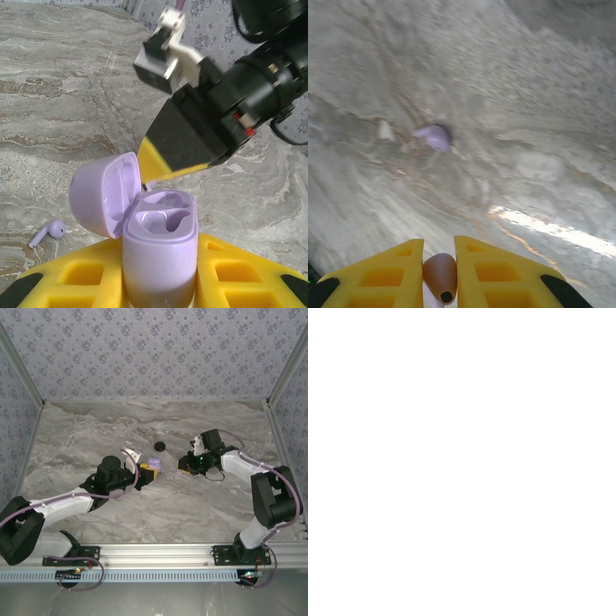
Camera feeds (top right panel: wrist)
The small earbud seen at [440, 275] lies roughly 1.2 centimetres from the fingertips.
